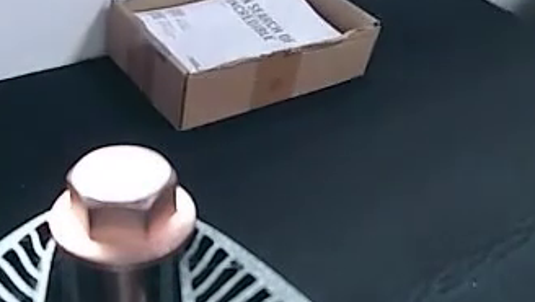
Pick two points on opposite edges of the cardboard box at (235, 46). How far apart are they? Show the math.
Physical span ~ 19.9 cm
Endpoints: (124, 70), (373, 18)
Span in the image = sqrt((373 - 124)**2 + (70 - 18)**2) = 254 px
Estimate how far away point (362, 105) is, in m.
0.57
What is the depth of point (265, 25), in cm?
57.8
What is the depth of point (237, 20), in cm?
57.8
